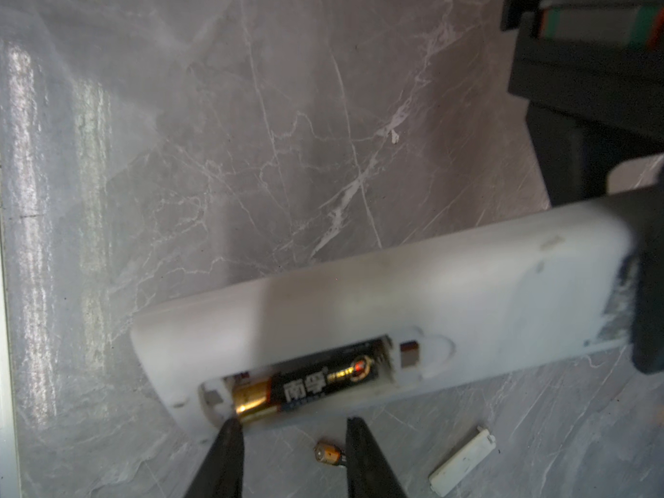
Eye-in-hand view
**closest to fingertips? the white remote control / the white battery cover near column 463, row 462**
white remote control

